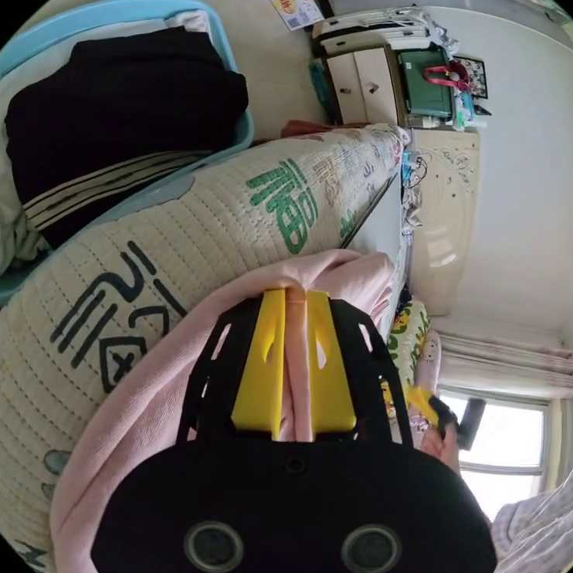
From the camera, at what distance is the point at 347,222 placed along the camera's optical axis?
0.38 meters

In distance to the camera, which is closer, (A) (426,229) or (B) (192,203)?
(B) (192,203)

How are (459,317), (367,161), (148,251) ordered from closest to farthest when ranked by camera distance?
(148,251) < (367,161) < (459,317)

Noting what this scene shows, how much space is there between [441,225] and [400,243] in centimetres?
75.7

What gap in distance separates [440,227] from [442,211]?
165 mm

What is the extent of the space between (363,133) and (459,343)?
236.6cm

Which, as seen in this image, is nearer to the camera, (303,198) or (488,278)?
(303,198)

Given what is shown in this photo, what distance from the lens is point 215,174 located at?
176 millimetres

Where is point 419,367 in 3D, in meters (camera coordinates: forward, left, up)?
(1.539, -1.125, -0.672)

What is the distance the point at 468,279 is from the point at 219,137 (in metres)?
2.54

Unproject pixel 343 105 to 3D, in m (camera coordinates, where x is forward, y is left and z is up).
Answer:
(1.043, -0.335, 1.121)

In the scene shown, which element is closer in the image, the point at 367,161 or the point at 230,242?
the point at 230,242

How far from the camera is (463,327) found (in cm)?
199.7

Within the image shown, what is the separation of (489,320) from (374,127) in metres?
2.57

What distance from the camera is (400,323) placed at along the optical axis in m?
1.64

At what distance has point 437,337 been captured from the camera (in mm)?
1702

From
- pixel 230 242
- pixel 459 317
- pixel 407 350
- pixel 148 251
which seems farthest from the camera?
pixel 459 317

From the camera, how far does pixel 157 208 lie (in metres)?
0.14

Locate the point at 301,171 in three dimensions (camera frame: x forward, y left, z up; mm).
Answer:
(252, -18, 144)

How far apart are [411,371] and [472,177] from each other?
1676mm

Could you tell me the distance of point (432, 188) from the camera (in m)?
1.47

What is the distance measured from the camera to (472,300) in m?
1.95

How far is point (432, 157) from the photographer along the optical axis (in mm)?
1314
